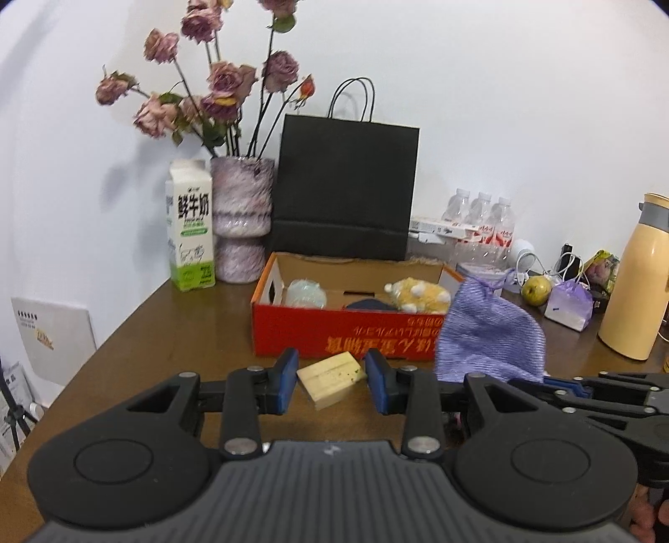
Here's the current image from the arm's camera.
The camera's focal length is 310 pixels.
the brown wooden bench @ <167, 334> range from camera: 38 centimeters.
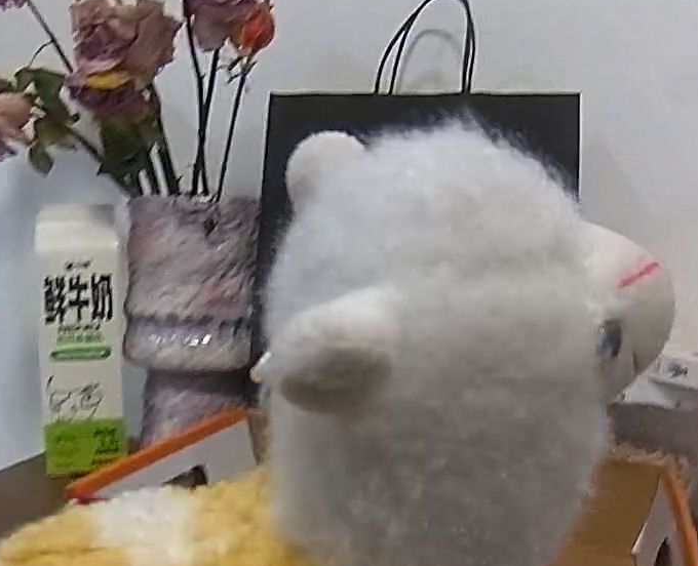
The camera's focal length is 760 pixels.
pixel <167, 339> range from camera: 62 centimeters.
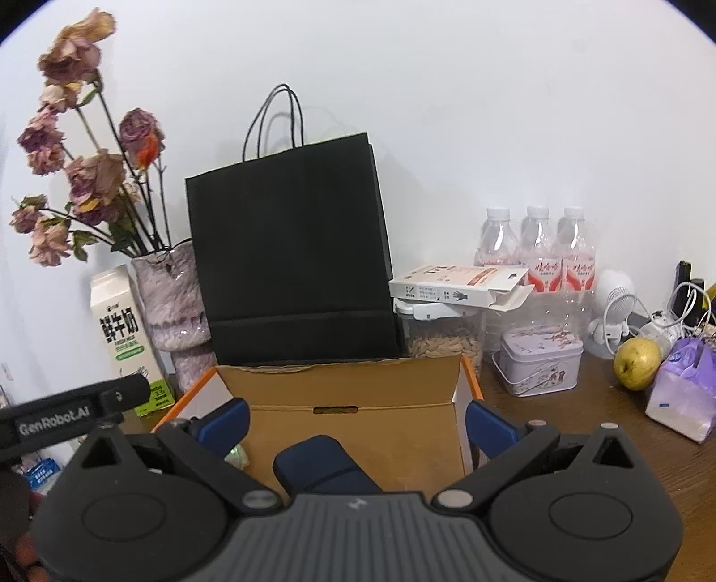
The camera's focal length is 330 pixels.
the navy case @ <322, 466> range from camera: 29 centimeters.
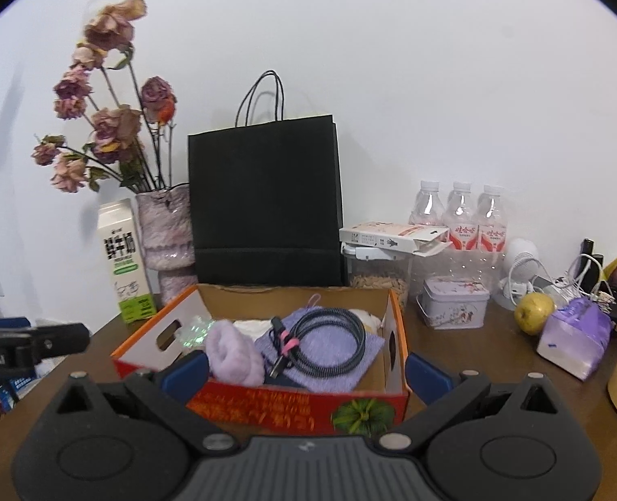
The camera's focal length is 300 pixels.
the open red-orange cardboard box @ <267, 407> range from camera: 25 centimeters.
